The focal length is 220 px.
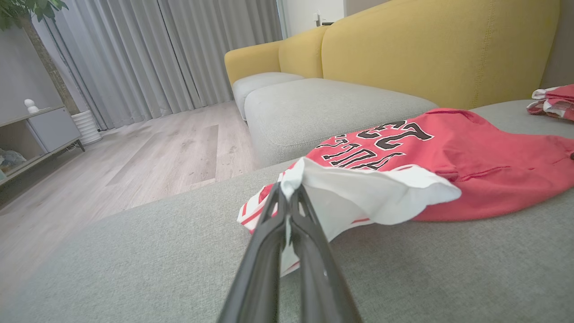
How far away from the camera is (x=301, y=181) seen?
9.5 centimetres

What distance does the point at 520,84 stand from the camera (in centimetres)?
61.6

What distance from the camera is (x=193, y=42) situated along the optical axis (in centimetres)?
299.9

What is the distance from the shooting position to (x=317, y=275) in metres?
0.06

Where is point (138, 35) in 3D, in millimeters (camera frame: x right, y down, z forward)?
(-1969, -1800, 2808)

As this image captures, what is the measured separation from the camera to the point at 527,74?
0.60 metres

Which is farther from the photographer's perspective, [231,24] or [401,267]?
[231,24]

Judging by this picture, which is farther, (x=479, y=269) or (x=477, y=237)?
(x=477, y=237)

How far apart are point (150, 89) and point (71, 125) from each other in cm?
123.1

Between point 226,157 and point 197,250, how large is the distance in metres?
1.26

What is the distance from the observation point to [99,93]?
295.1 cm

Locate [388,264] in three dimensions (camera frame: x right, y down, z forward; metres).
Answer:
(0.082, 0.076, 0.176)

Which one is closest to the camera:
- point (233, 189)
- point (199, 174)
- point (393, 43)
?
point (233, 189)

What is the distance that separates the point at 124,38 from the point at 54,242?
2977 millimetres

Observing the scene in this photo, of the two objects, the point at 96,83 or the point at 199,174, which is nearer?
the point at 199,174

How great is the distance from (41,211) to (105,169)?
503 mm

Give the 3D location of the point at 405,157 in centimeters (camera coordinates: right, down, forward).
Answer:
(14.0, -1.6, 25.7)

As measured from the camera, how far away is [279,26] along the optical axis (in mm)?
3192

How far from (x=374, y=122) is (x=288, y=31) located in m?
2.91

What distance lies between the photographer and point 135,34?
2795 millimetres

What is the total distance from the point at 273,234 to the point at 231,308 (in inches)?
0.99

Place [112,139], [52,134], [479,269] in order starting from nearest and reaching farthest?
[479,269]
[52,134]
[112,139]

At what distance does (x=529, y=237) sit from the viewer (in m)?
0.17
